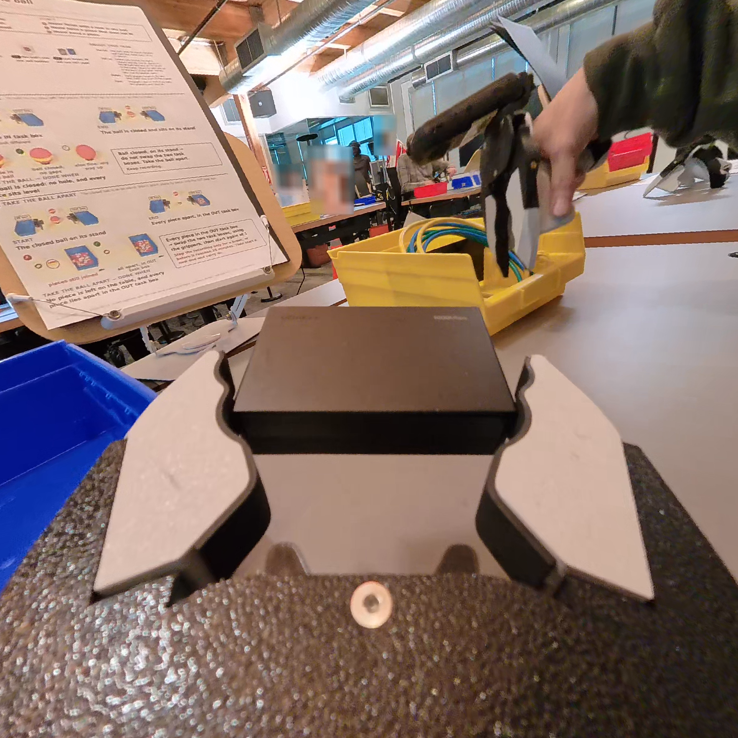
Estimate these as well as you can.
How far apart are the spot at pixel (x=36, y=359) and the spot at pixel (x=412, y=184) in real space, point to point?
(A) 397 cm
(B) 602 cm
(C) 912 cm
(D) 1382 cm
=> A
Along the viewing direction, how far away is the spot at pixel (x=333, y=233)?
(A) 222 cm
(B) 399 cm
=> A
what is distance of the spot at pixel (x=61, y=476) to the camera
(A) 12 cm
(B) 31 cm
(C) 19 cm
=> B
Is the distance from the camera to the spot at pixel (x=592, y=286) smaller than the distance from the camera to the spot at pixel (x=412, y=184)?
(A) No
(B) Yes
=> B
